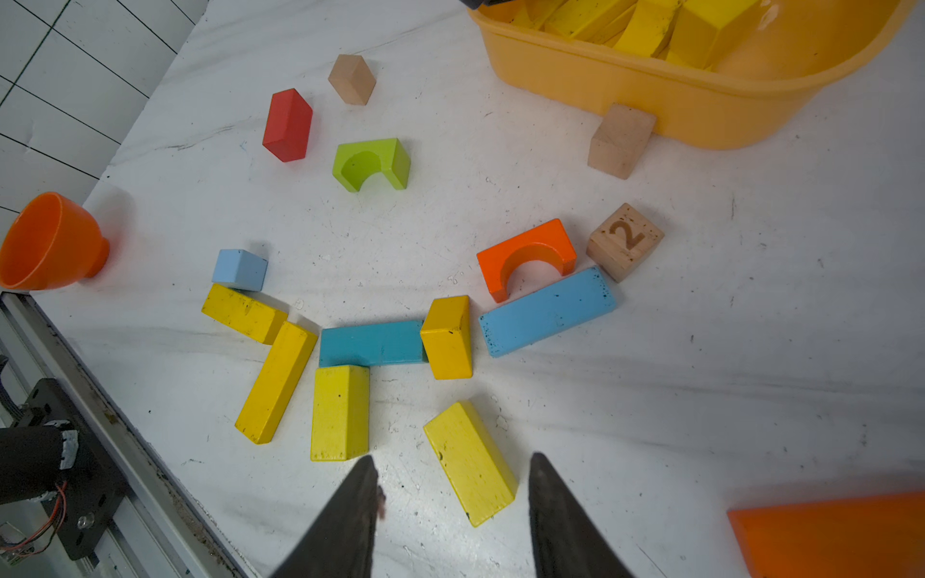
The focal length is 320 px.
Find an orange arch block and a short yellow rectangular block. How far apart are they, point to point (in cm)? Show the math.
Orange arch block: pixel (544, 243), depth ~ 21.3 cm
Short yellow rectangular block: pixel (235, 309), depth ~ 30.1 cm
Offset across the image ~ 26.5 cm
Depth offset = 30.1 - 21.3 = 8.8 cm
Total distance = sqrt(offset across the image**2 + depth offset**2) = sqrt(26.5**2 + 8.8**2) = 27.9 cm
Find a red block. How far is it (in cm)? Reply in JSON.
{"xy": [290, 111], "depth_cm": 33.0}
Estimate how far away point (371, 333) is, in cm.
25.2
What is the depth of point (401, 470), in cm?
23.3
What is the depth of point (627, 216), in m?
0.20
